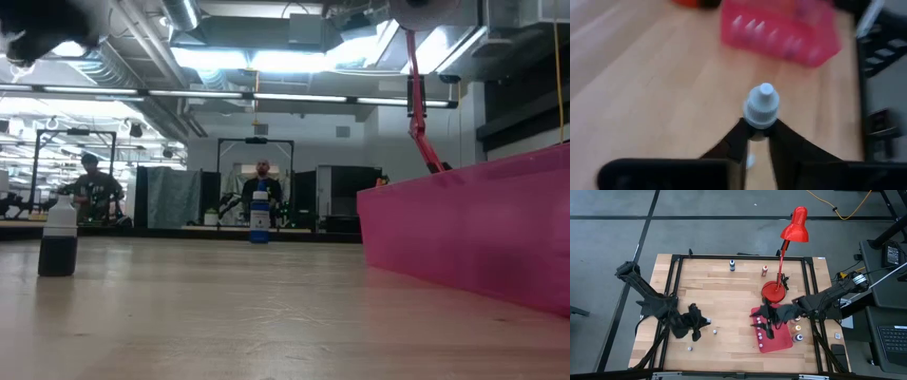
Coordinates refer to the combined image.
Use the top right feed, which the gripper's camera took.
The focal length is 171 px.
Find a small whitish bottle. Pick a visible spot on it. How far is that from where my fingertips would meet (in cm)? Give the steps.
Where the fingertips would meet: at (755, 126), depth ≈ 11.0 cm
Small whitish bottle: at (762, 106), depth ≈ 7.8 cm
Ahead = object depth - fingertip depth = 7.8 - 11.0 = -3.2 cm
Right of the fingertips ≈ 0.0 cm
Down from the fingertips ≈ -1.5 cm
Distance = √(ahead² + right² + down²) = √((-3.2)² + 0.0² + (-1.5)²) = 3.5 cm
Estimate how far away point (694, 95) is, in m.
0.293
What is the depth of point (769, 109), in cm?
7.9
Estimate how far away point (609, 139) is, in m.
0.231
